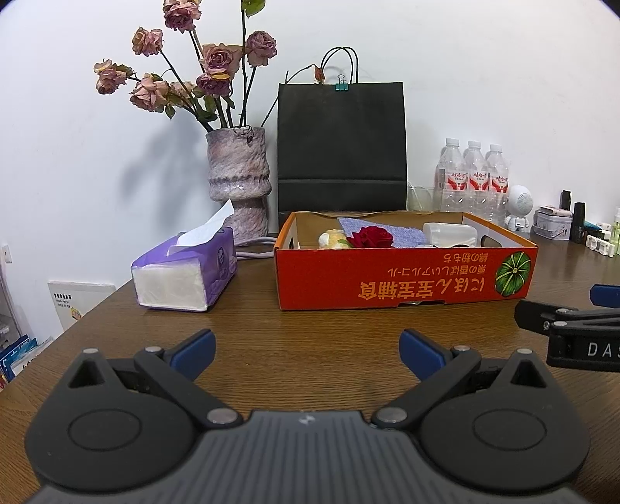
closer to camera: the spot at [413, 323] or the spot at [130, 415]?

spot at [130, 415]

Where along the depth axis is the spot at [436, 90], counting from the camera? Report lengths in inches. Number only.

21.8

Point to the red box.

[388, 279]

